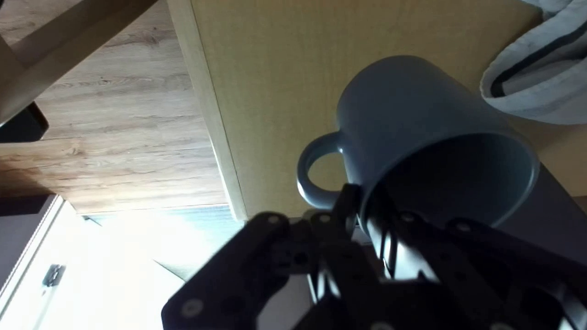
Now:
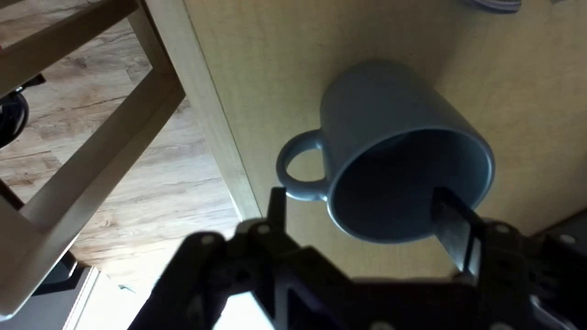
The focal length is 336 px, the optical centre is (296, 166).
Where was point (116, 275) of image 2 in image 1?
[81, 205]
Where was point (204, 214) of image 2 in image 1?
[174, 151]
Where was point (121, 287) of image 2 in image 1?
[85, 217]
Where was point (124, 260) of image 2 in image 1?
[90, 190]
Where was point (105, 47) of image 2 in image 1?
out of view
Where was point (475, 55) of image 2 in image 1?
out of view
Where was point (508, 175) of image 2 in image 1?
hidden
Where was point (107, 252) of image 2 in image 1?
[73, 181]
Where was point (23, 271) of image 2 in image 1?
[7, 90]
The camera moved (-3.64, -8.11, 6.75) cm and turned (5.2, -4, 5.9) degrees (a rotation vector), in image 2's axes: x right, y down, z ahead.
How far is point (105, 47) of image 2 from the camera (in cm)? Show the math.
In image 1: out of view, so can't triangulate
Estimated depth ~ 96.8 cm
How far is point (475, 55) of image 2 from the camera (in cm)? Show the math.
In image 1: out of view, so can't triangulate
Estimated depth ~ 22.6 cm
